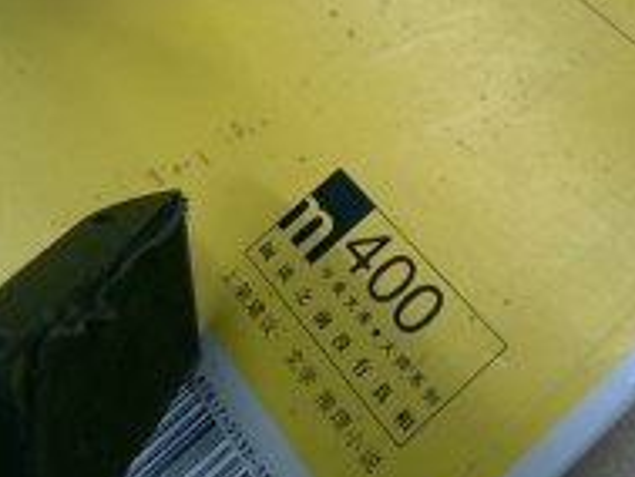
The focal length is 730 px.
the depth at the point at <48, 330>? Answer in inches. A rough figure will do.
around 3 inches
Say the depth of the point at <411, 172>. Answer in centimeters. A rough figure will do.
around 9 centimeters
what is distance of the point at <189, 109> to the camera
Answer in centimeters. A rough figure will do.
around 11 centimeters
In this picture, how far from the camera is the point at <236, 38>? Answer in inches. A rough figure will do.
around 4 inches
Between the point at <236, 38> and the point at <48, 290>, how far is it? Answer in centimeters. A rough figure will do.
around 5 centimeters
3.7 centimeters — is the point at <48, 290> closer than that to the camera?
nope
